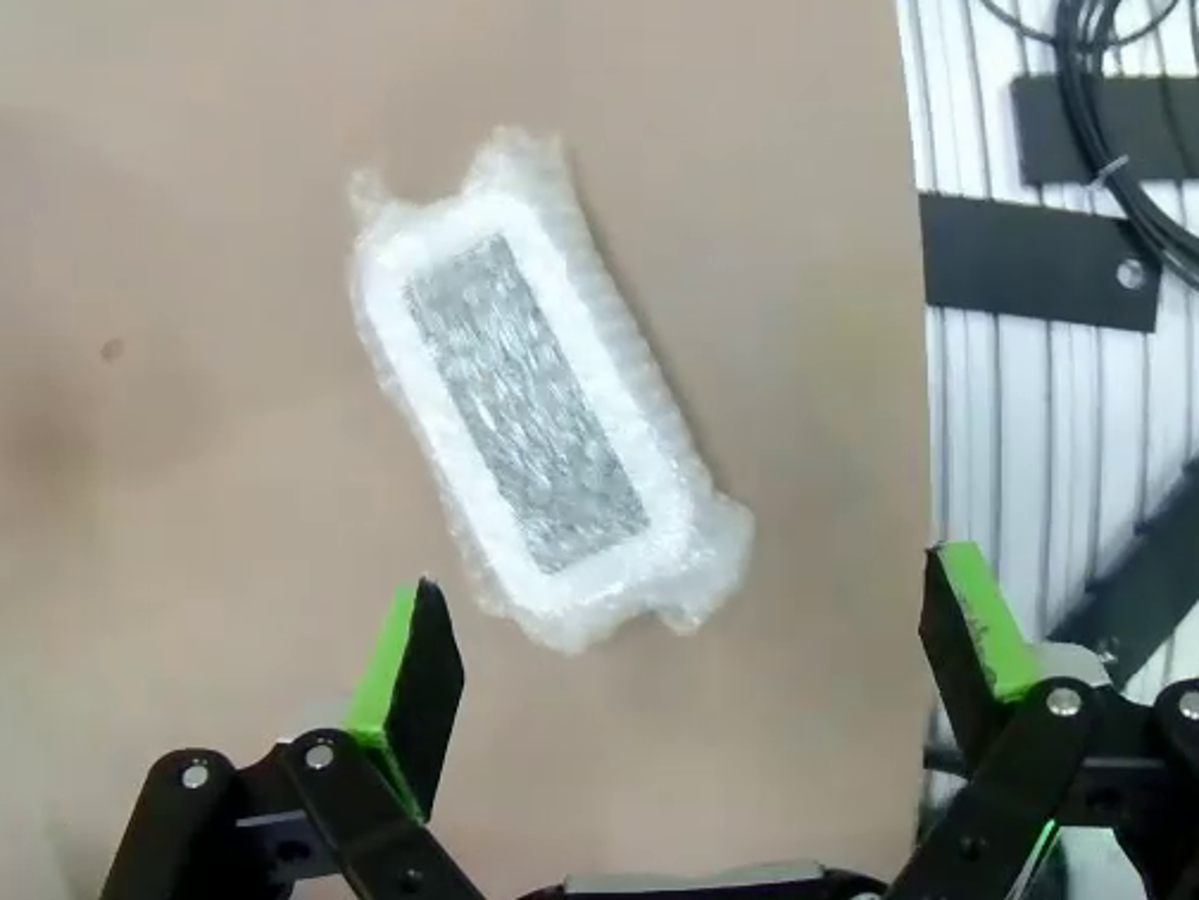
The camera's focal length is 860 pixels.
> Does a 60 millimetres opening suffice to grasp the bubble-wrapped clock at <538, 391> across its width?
no
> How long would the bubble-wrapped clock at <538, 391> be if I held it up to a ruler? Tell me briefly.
I'd say 152 millimetres.
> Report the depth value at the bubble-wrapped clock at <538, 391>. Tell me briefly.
270 millimetres from the camera.
